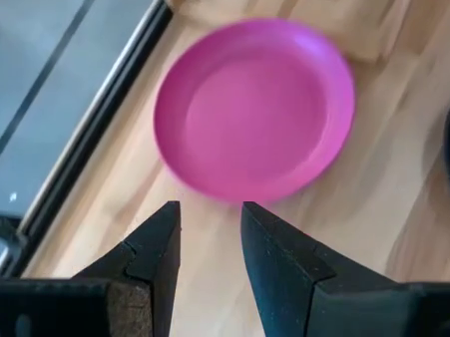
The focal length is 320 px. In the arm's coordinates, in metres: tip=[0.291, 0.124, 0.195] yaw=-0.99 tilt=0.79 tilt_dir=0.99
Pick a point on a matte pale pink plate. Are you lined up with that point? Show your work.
Matte pale pink plate: pixel (255, 107)
Where the gripper would land if it went straight down: (284, 257)
Error right in the image ~ -0.011 m
Error up in the image ~ 0.149 m
Image right, in the arm's axes = (cos(yaw), sin(yaw)) = (cos(-0.99), sin(-0.99)) = (0.549, -0.836)
Image up, in the arm's axes = (-sin(yaw), cos(yaw)) = (0.836, 0.549)
Move = error right * image right + error up * image up = -0.011 * (0.549, -0.836) + 0.149 * (0.836, 0.549) = (0.119, 0.091) m
New position = tip + move = (0.291, 0.124) + (0.119, 0.091) = (0.410, 0.215) m
Length of the move = sqrt(0.119**2 + 0.091**2) = 0.150 m
Lined up (within 0.02 m)? 0.150 >= 0.02, so no
